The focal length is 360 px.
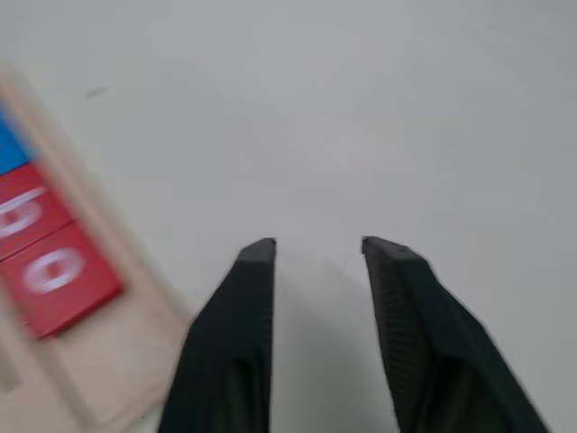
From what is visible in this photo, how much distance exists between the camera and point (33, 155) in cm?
15.7

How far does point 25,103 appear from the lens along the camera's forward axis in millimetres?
168

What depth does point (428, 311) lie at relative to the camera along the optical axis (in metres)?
0.064

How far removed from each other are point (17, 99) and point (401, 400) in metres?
0.200

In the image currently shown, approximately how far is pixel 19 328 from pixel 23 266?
0.022m

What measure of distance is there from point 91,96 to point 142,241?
0.082m

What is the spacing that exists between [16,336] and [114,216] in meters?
0.055

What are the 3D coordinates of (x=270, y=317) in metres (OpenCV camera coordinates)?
(-0.003, 0.021, 0.072)

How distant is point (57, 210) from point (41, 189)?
12 mm

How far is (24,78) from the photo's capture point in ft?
0.568

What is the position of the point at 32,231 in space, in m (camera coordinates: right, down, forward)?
(-0.098, 0.007, 0.138)

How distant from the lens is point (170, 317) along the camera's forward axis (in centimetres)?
14.0

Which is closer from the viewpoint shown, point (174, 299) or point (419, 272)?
point (419, 272)

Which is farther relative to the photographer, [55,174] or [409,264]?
[55,174]

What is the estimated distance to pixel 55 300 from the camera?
5.12 inches

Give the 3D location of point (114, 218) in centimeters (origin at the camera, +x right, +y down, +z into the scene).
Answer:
(-7.3, 0.2, 15.4)

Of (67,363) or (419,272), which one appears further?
(67,363)

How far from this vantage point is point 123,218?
155mm

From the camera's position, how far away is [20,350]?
0.410 ft

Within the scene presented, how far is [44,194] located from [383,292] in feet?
0.467

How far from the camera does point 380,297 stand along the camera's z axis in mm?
86
